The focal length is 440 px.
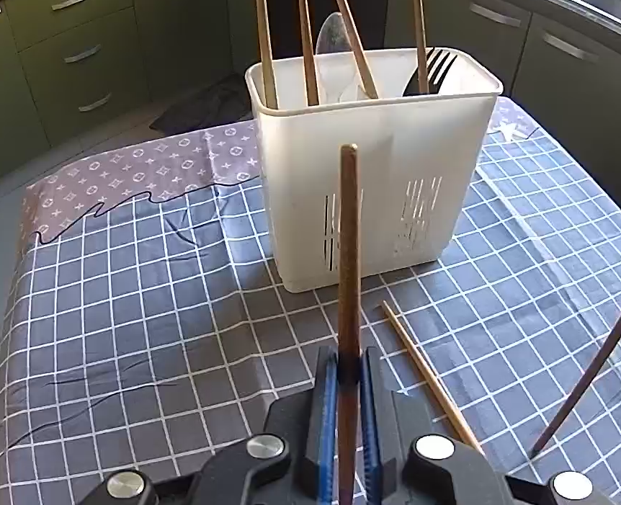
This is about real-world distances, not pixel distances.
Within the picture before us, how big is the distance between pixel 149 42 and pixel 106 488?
71.53 inches

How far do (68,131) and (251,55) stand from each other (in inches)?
32.01

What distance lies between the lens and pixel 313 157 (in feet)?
0.764

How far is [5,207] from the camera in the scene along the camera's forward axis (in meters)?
1.463

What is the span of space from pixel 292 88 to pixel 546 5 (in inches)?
28.96

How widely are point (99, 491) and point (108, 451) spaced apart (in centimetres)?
22.4

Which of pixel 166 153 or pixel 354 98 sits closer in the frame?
pixel 354 98

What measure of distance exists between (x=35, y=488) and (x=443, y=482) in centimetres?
28.7

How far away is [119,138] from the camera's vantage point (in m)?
1.703

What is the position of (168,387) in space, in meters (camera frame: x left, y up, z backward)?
(0.098, -0.091, -0.281)

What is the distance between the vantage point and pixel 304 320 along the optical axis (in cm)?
31.5

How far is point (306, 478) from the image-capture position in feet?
0.250

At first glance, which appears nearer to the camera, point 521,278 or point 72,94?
point 521,278

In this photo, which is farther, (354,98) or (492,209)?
(492,209)

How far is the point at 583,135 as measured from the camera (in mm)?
765

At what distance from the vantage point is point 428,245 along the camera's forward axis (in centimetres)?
32.6

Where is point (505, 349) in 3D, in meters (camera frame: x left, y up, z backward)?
(-0.140, -0.071, -0.294)

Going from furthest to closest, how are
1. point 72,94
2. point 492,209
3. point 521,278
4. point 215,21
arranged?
1. point 215,21
2. point 72,94
3. point 492,209
4. point 521,278

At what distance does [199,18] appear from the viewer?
160.1 cm

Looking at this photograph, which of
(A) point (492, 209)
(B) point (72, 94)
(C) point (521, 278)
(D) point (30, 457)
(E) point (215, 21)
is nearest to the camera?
(D) point (30, 457)

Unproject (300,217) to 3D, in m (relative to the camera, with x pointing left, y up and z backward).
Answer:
(0.006, 0.021, -0.267)

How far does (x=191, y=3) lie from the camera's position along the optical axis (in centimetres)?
153.3

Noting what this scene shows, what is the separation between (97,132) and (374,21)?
1203 millimetres
